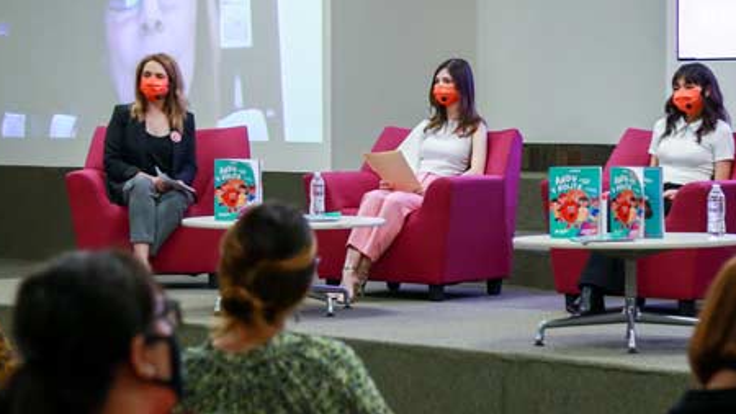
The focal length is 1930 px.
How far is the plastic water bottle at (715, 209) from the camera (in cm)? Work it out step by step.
Edges: (716, 182), (716, 235)
Actual span ≈ 18.8 cm
Span in pixels = 235 - 182 = 53 px
Distance from the camera = focal length * actual span / span in pixels = 1930 * 18.8 / 53 = 684.6 cm
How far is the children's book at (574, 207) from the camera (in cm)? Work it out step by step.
Edges: (574, 166), (574, 238)
Actual span ≈ 24.3 cm
Span in pixels = 238 - 166 = 72 px
Distance from the camera = focal length * actual span / span in pixels = 1930 * 24.3 / 72 = 651.4 cm
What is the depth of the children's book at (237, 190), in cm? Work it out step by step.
Edges: (233, 158), (233, 221)
Actual span ≈ 24.7 cm
Span in pixels = 221 - 158 = 63 px
Distance from the camera = focal length * actual span / span in pixels = 1930 * 24.7 / 63 = 756.7 cm
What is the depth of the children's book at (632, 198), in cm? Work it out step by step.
Edges: (635, 166), (635, 236)
Actual span ≈ 23.8 cm
Span in pixels = 236 - 166 = 70 px
Distance from the camera = focal length * actual span / span in pixels = 1930 * 23.8 / 70 = 656.2 cm
